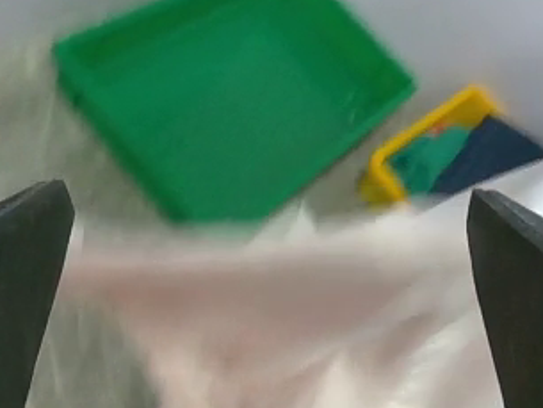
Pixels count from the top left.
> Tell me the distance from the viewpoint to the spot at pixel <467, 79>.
I'd say 898 mm.
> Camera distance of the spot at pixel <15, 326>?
Looks like 126 mm.
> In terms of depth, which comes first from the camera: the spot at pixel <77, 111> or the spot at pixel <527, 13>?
The spot at pixel <77, 111> is the nearer one.
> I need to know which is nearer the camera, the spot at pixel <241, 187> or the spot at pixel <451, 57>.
That's the spot at pixel <241, 187>.
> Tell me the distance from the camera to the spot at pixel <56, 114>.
Around 657 mm.
